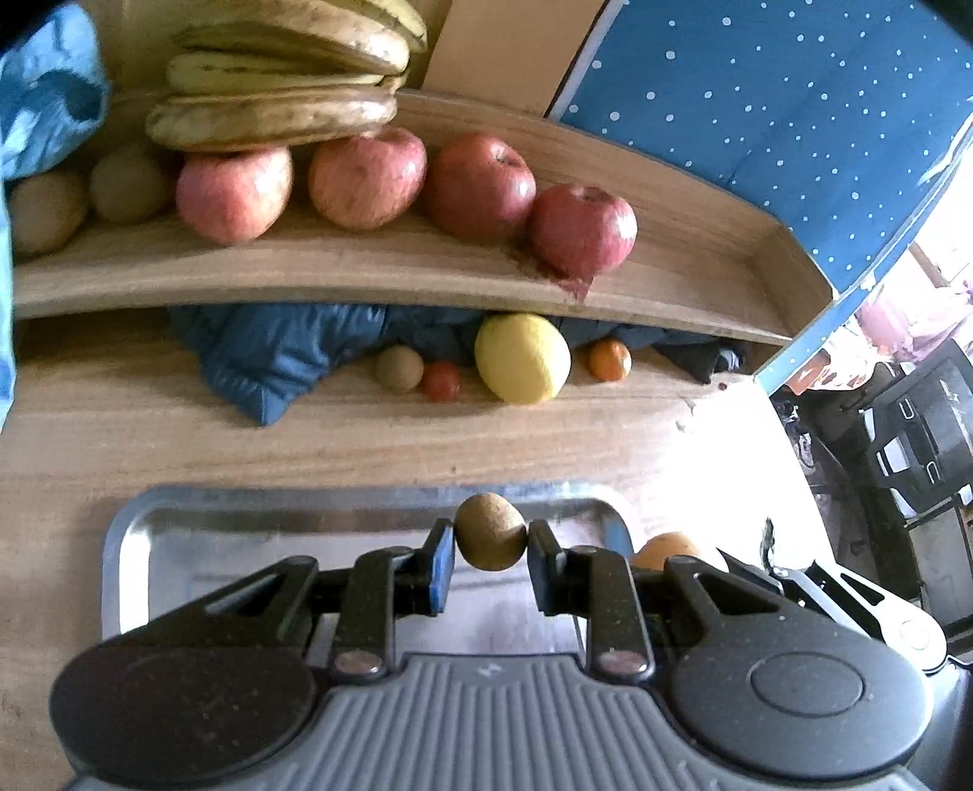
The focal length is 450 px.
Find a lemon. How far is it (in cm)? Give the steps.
Position in the image: (522, 353)
Edge pixels: (475, 358), (570, 358)
Size in pixels = 570 - 475 = 95 px
Physical size ~ 6.0 cm
Depth = focal length * physical size / size in pixels = 450 * 6.0 / 95 = 28.4 cm
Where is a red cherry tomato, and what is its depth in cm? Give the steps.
Position in the image: (441, 380)
Edge pixels: (440, 361), (440, 401)
Size in pixels = 401 - 361 = 40 px
Physical size ~ 2.5 cm
Depth = focal length * physical size / size in pixels = 450 * 2.5 / 40 = 28.1 cm
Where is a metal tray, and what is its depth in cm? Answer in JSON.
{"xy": [177, 542], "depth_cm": 17.9}
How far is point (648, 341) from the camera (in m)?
0.361
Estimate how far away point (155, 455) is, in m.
0.198
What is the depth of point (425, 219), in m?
0.262
